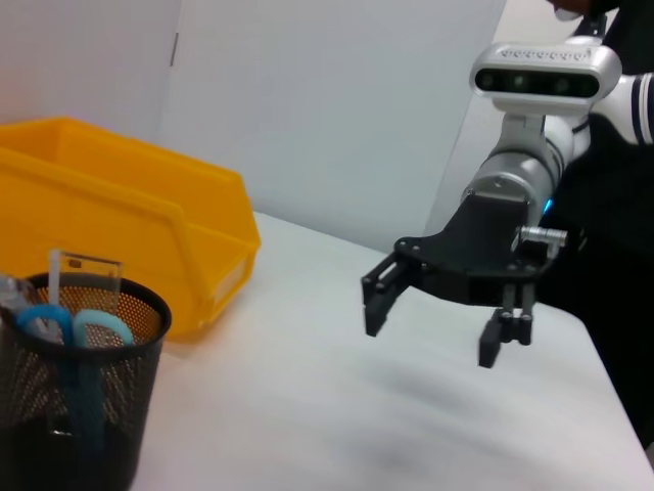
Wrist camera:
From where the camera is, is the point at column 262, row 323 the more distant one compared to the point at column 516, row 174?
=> yes
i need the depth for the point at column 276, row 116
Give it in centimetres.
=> about 83.7 centimetres
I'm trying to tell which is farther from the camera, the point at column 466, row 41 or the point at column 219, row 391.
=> the point at column 466, row 41
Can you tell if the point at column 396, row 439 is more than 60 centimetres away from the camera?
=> no
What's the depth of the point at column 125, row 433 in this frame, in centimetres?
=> about 32.1 centimetres
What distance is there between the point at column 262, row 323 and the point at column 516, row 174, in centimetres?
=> about 25.9 centimetres
